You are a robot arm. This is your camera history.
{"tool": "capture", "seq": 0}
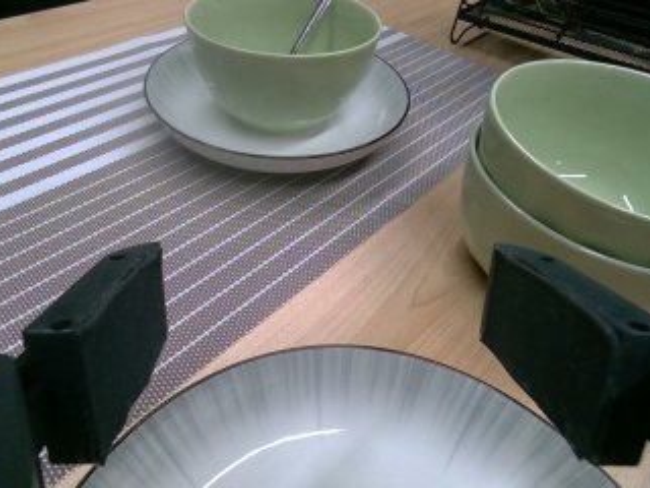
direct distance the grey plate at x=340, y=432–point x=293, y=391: 1.1 in
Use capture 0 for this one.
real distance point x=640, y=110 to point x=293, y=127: 9.1 in
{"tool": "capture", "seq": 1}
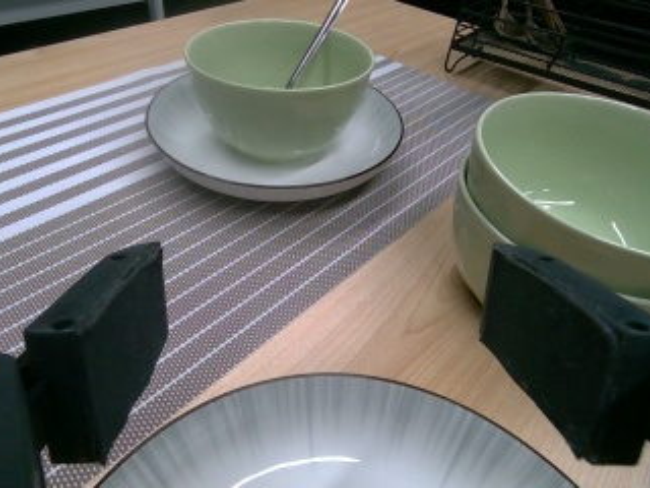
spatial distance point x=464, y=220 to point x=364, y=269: 3.1 in
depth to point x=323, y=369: 9.8 in
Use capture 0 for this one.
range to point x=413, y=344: 10.2 in
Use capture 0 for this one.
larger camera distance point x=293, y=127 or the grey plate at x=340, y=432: point x=293, y=127
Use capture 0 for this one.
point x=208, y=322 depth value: 9.1 in
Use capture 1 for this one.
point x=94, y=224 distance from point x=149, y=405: 5.4 in
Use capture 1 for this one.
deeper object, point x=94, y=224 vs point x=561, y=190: point x=561, y=190
